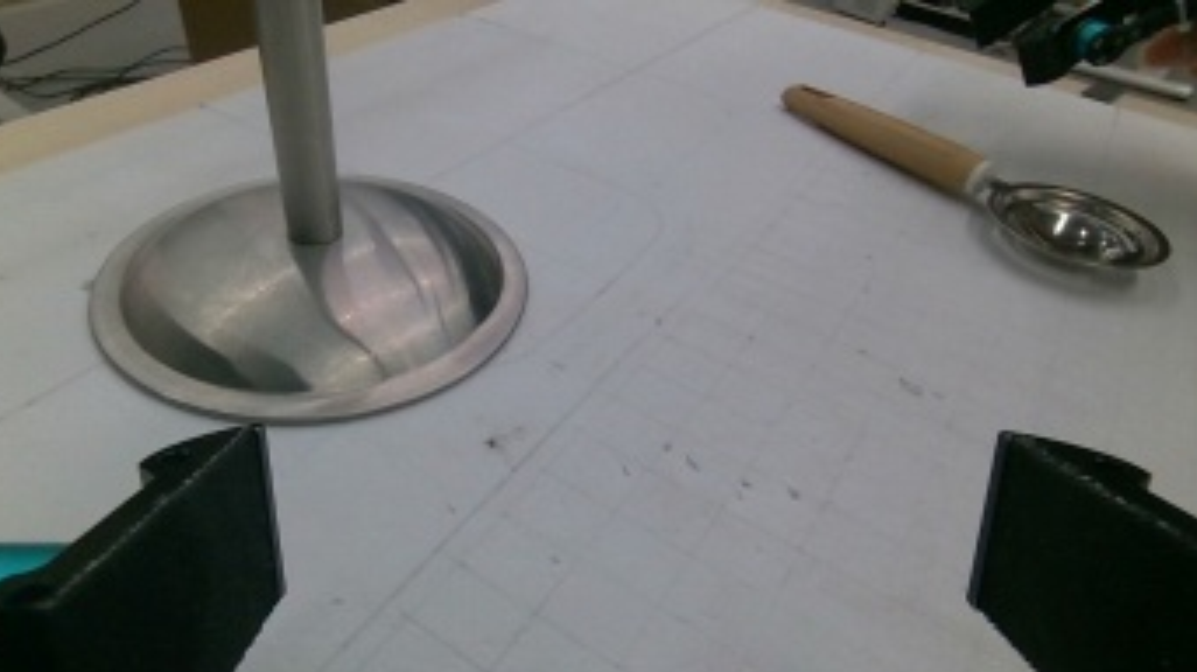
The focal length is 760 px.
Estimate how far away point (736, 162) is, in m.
0.395
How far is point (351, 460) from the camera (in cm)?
21.6
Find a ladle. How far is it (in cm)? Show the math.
Pixel: (1076, 229)
Edges: (834, 134), (1161, 261)
Span in pixels = √((1161 − 834)² + (261 − 134)²) = 351 px
Actual span ≈ 16.9 cm
Depth = focal length × actual span ÷ span in pixels = 760 × 16.9 ÷ 351 = 36.6 cm
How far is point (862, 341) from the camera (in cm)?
28.4
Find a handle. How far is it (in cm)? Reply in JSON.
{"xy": [901, 145], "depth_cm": 38.9}
